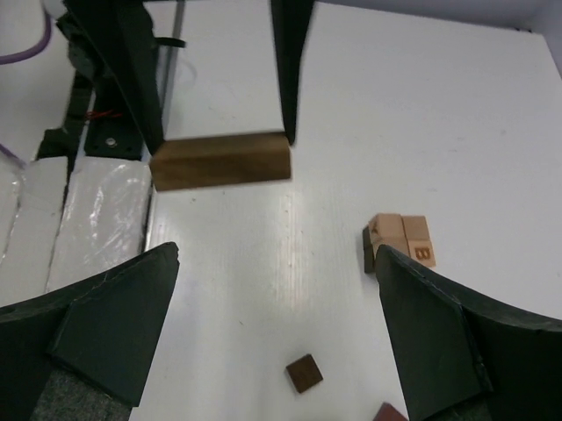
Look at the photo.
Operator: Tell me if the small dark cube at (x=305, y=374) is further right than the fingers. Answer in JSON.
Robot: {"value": true}
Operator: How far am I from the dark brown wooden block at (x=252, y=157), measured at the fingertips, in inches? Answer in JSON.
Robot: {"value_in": 1.6}
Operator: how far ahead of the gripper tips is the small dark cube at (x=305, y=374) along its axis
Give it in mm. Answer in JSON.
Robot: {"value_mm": 17}
